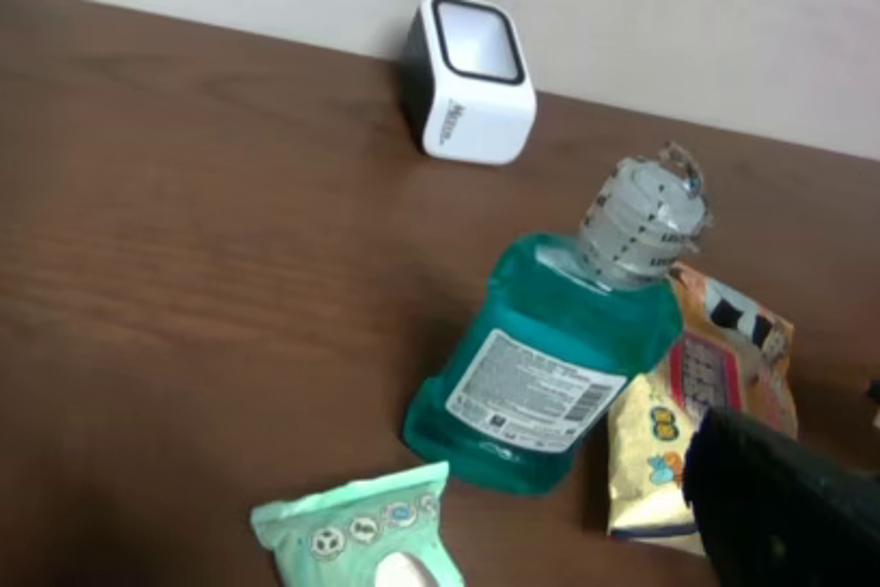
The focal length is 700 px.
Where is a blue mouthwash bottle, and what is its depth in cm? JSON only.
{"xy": [579, 324], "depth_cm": 26.4}
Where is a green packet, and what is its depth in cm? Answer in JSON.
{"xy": [352, 536], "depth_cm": 26.2}
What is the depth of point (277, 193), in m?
0.46
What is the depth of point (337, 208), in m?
0.46
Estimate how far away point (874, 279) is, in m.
0.59
